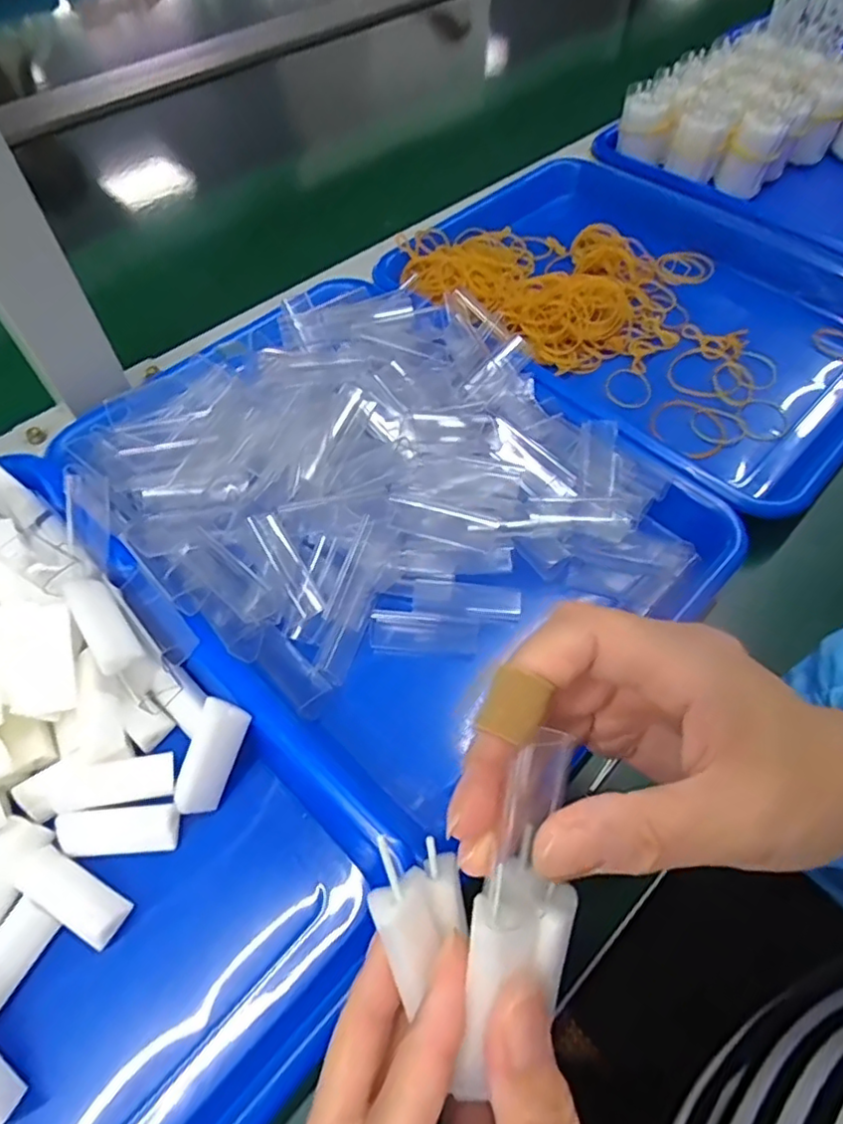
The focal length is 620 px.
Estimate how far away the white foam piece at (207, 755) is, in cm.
26.3
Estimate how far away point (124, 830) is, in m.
0.26
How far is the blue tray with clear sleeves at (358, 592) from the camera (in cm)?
33.3
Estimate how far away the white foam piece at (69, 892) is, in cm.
24.7
